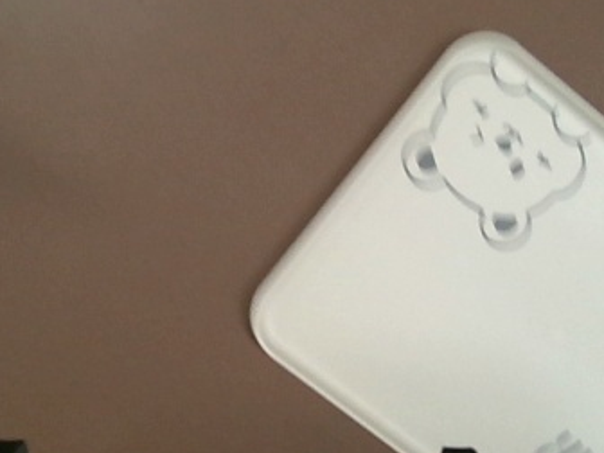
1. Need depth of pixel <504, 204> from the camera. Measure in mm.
482
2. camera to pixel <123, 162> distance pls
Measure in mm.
469
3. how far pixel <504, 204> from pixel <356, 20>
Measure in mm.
160
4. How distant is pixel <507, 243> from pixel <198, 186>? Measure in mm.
216
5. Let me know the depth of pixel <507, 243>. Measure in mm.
484
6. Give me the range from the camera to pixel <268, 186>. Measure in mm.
476
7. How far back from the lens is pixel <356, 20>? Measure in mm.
469
